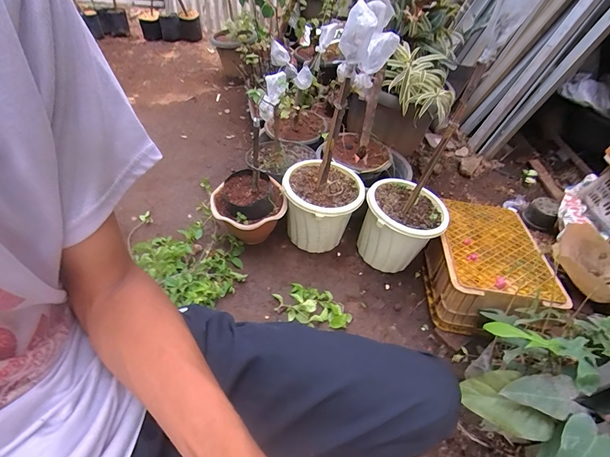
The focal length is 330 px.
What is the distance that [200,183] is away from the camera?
1385mm

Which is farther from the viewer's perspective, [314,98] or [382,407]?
[314,98]

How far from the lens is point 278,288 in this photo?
1.068 metres

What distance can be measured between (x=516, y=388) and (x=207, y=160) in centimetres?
139.8

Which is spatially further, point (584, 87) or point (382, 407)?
point (584, 87)

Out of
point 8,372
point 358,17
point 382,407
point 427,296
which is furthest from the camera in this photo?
point 427,296

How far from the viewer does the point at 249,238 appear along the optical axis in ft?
3.756

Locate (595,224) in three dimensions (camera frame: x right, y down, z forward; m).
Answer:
(1.154, -0.017, 1.308)

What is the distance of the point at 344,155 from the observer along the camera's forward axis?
1.332 metres

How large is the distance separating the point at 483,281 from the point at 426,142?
3.497 ft

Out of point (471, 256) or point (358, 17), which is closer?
point (358, 17)

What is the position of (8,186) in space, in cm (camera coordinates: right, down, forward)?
(-16.4, -2.3, 18.2)

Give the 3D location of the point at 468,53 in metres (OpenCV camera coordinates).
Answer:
(0.768, -0.825, 1.548)

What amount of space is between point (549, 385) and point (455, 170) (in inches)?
50.97

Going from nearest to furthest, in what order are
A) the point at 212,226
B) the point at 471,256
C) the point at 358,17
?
the point at 358,17 < the point at 471,256 < the point at 212,226

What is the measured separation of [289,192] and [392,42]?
19.14 inches

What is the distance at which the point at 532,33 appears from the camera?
174.9cm

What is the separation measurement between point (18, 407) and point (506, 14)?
1013mm

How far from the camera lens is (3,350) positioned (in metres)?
0.224

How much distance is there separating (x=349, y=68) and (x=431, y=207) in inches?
21.45

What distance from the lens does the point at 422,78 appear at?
46.53 inches

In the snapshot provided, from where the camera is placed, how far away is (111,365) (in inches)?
10.58

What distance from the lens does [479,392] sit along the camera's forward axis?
2.048ft
